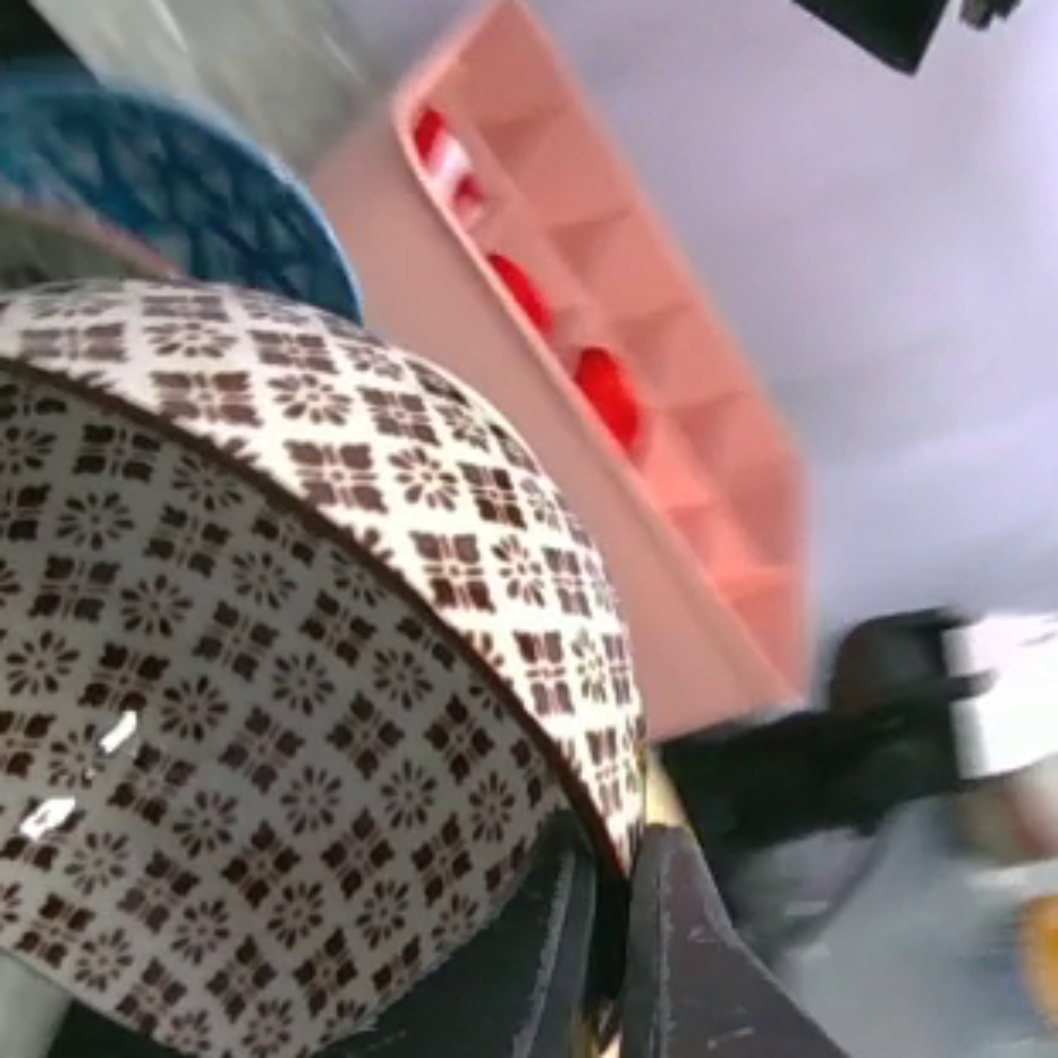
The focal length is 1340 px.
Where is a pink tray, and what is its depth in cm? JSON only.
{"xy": [522, 124], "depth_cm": 66.5}
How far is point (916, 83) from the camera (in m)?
0.71
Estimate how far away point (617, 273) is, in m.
0.71
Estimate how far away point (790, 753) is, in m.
0.65
